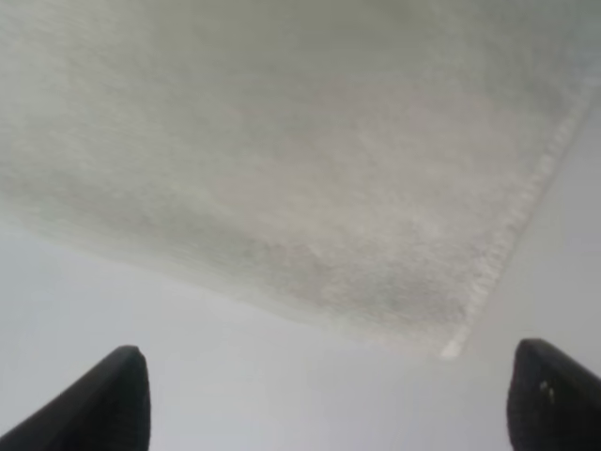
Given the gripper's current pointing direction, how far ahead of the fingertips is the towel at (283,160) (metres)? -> It's 0.074 metres.
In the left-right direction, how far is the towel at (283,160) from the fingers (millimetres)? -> Around 10 millimetres left.
